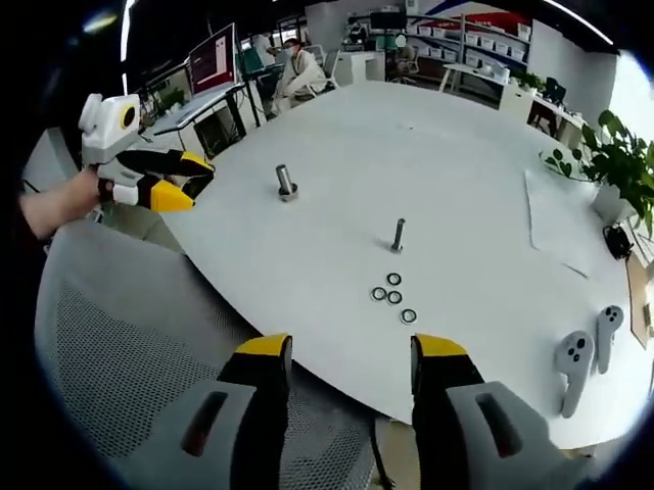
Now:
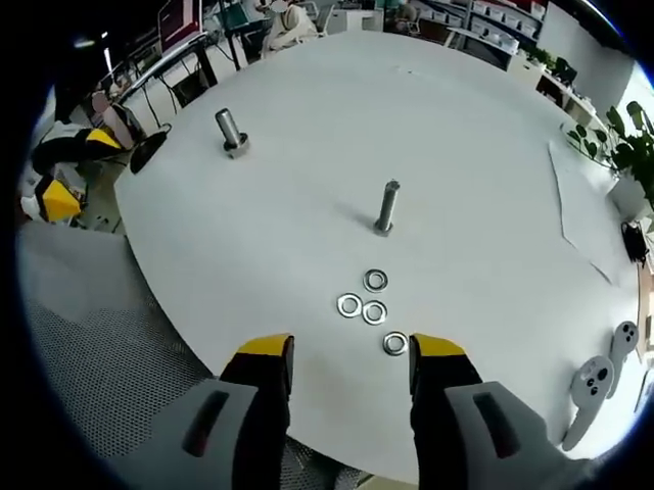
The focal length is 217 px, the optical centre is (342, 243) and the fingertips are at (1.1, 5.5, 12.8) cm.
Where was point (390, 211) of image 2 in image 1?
[400, 238]
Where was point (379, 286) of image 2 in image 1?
[396, 283]
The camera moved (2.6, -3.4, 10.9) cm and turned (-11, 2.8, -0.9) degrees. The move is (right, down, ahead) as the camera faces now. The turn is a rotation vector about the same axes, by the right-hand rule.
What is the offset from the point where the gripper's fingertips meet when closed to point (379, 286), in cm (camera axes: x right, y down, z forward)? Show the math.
In image 1: (396, 283)
Lens distortion: small
Corrected for the turn = (396, 283) rotated by (11, -2.8, 0.9) degrees = (384, 241)
Shift in y = 241 - 286 = -45 px
Pixels from centre = 241 - 243 = -2 px
Depth = (focal length * move down - pixels from centre * move ahead) / shift = (217 * (-3.4) - (-2) * 10.9) / (-45) = (-737.8 - (-21.8)) / (-45) = -716 / (-45) = 15.9 cm
Right of the camera = (x - centre x) * depth / focal length = (379 - 342) * 15.9 / 217 = 2.7 cm
Down from the camera = (y - centre y) * depth / focal length = (286 - 243) * 15.9 / 217 = 3.2 cm
From the fingertips = (right, down, depth) - fingertips = (2.7, 3.2, 15.9) - (1.1, 5.5, 12.8) = (1.6, -2.3, 3.1) cm
Is that point where the fingertips would close? no
